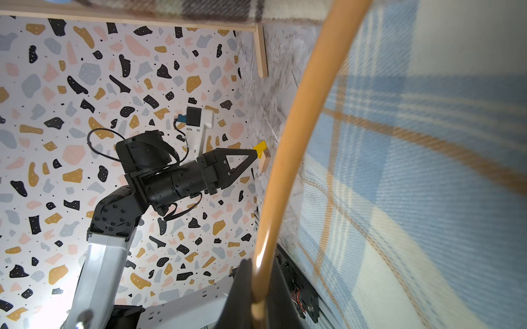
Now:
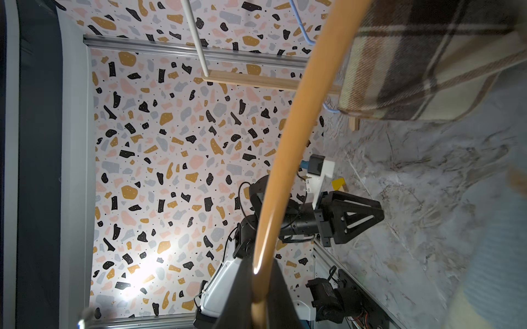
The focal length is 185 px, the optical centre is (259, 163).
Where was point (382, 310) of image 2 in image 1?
[312, 287]
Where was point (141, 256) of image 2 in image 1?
[24, 295]
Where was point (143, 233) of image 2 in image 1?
[17, 266]
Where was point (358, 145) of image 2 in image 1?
[270, 97]
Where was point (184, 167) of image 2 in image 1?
[57, 165]
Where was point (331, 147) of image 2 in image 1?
[250, 104]
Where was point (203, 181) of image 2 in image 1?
[93, 178]
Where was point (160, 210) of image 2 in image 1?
[35, 231]
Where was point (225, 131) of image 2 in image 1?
[108, 104]
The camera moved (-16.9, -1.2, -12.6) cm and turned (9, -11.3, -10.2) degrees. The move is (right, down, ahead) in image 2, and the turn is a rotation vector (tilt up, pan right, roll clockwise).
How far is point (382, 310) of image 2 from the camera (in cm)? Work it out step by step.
Match in image 1: (312, 287)
Lens distortion: small, but non-square pixels can throw off triangulation
Depth by eye ≈ 44.4 cm
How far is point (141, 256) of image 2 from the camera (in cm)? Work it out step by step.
Match in image 1: (24, 295)
Lens distortion: small, but non-square pixels can throw off triangulation
Depth by eye ≈ 76.5 cm
